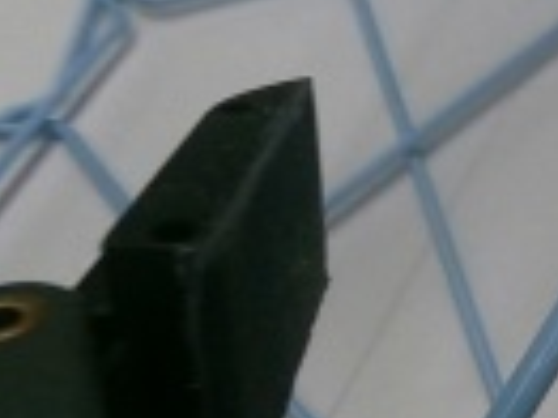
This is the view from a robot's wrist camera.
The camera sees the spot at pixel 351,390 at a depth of 24.9 centimetres.
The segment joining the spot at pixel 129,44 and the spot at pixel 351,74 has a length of 7.3 centimetres.
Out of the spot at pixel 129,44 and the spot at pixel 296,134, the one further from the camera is the spot at pixel 129,44.
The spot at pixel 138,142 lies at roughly 30.4 centimetres from the camera.
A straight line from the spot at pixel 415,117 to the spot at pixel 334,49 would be 3.9 centimetres long.
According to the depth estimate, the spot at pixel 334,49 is 31.1 centimetres from the camera.
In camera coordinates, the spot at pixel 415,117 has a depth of 29.1 centimetres.
